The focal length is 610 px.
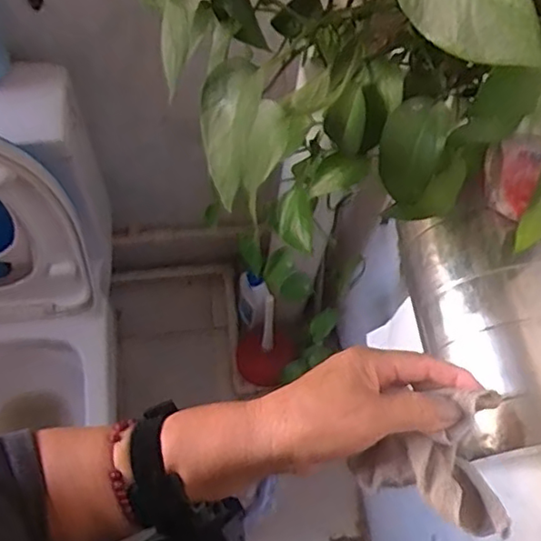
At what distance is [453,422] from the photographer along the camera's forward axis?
1.257 feet

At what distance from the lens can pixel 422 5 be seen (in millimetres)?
333

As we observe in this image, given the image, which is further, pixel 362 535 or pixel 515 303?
pixel 362 535

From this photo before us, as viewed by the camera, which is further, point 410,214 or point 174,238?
point 174,238

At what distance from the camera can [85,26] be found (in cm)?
88.8

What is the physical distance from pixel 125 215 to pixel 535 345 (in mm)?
970

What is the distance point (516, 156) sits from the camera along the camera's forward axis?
0.549 metres

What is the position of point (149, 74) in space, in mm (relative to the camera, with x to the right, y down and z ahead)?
(-198, -321, 1006)

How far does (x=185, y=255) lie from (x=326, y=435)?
44.91 inches

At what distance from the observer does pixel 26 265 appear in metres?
0.985

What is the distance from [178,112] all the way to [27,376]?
566mm

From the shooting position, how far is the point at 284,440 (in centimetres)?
36.9

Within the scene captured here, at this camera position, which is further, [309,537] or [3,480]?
[309,537]

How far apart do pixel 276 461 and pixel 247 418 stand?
3.2cm

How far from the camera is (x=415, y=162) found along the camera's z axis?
1.517 feet

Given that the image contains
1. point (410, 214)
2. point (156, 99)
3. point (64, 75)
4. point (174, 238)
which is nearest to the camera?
point (410, 214)

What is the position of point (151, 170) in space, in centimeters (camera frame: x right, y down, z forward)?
(-23.8, -19.9, 122.3)

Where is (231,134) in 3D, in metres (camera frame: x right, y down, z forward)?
(-0.026, -0.090, 0.405)

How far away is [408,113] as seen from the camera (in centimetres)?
46.3

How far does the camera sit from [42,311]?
1064 mm

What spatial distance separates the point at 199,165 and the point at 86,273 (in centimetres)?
34.3

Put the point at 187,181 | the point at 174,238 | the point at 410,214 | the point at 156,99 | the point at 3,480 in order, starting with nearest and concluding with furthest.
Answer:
the point at 3,480
the point at 410,214
the point at 156,99
the point at 187,181
the point at 174,238

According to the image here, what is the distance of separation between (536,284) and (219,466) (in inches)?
12.19
